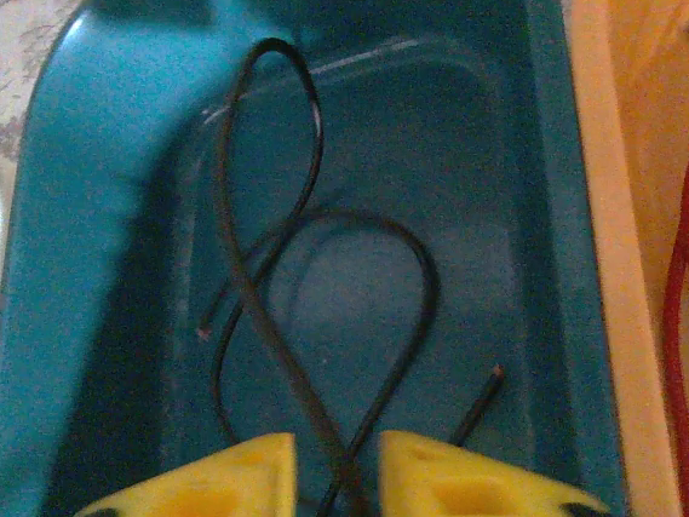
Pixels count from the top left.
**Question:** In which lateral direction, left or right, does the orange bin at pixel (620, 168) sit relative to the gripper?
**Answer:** right

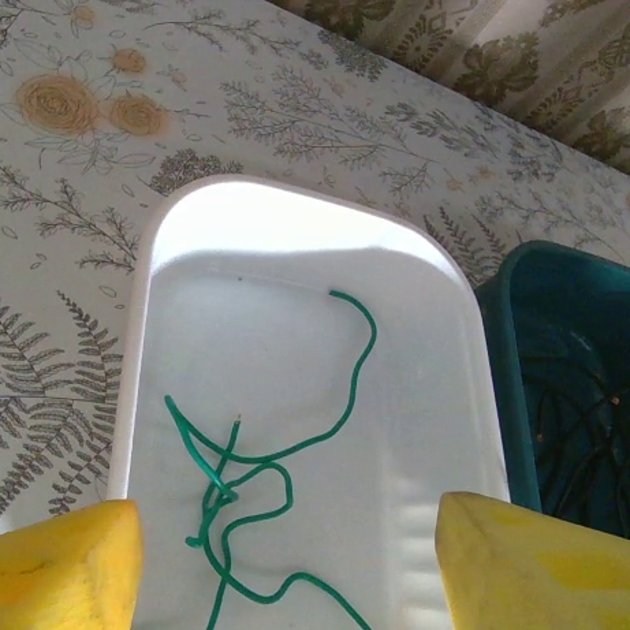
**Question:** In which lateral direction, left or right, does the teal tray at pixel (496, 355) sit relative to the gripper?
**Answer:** right

